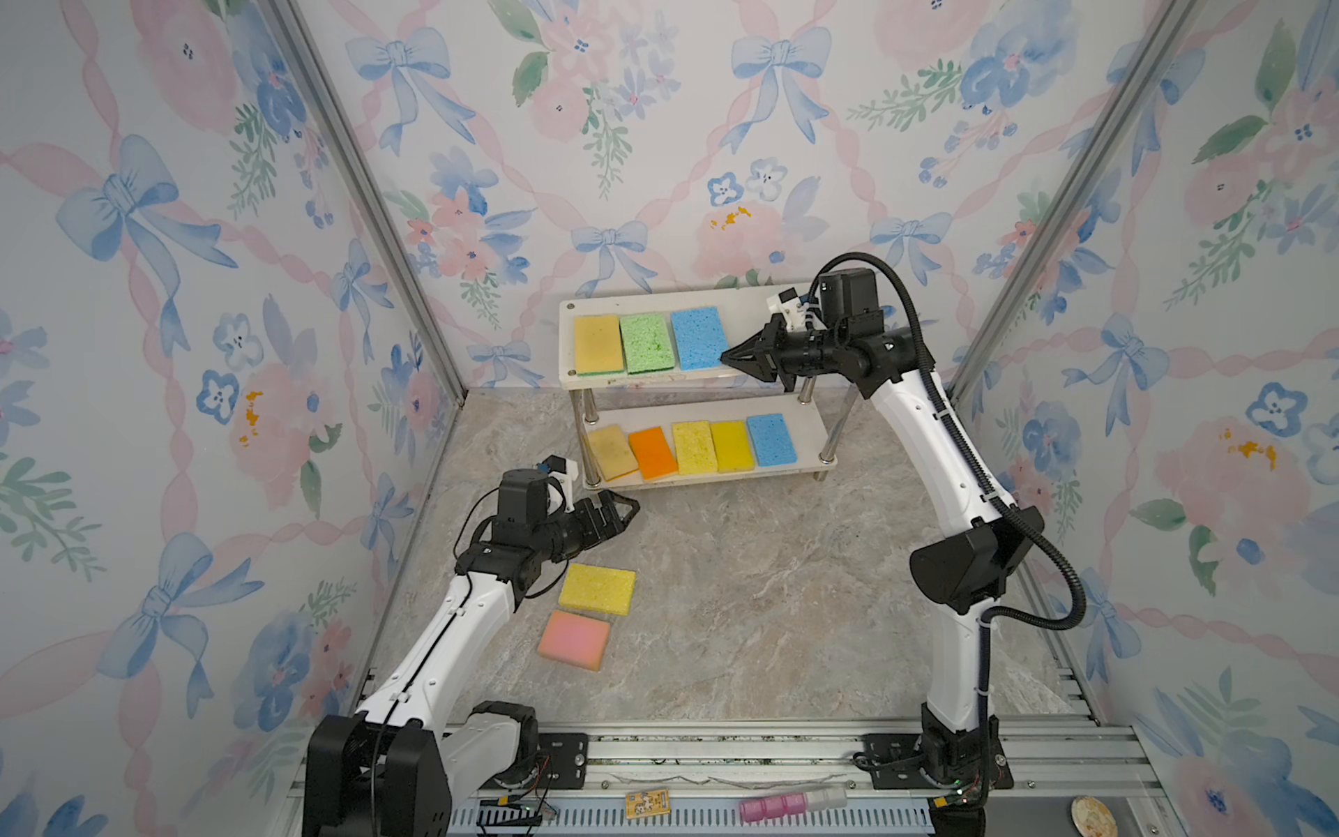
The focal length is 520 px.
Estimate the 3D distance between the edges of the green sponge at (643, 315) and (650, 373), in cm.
11.3
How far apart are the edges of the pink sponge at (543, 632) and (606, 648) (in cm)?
11.2
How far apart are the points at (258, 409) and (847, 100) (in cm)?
94.7
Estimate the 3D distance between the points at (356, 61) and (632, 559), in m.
0.885
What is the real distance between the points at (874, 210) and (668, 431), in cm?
55.7
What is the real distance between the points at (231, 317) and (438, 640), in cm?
47.5
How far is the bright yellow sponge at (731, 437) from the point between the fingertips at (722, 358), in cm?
29.6
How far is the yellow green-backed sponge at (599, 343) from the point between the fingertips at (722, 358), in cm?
18.8
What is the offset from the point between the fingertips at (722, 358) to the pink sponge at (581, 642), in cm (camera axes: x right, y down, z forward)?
-22.4, 45.3, 7.9
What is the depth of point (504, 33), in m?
0.739
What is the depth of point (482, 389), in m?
1.259
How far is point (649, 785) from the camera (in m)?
0.742
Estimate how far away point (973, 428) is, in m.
1.218
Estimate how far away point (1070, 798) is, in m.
0.728
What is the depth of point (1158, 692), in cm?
74.2
